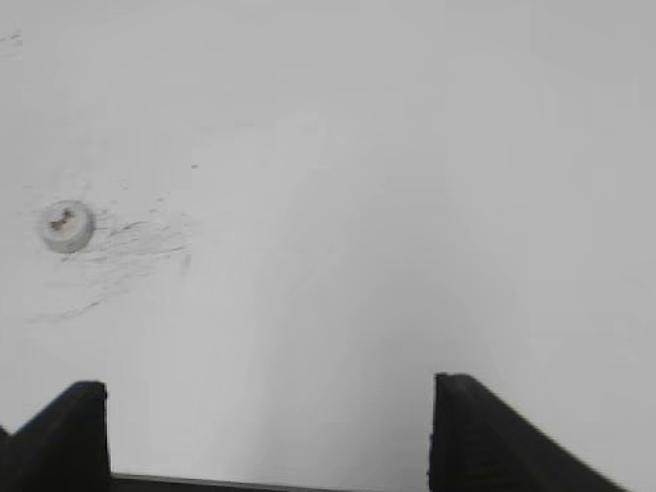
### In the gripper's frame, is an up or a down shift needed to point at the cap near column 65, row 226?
down

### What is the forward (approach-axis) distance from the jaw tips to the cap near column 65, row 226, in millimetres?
about 253 millimetres

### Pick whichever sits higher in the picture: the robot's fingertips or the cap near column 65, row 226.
the cap near column 65, row 226

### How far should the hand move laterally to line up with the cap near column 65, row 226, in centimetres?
11 centimetres left

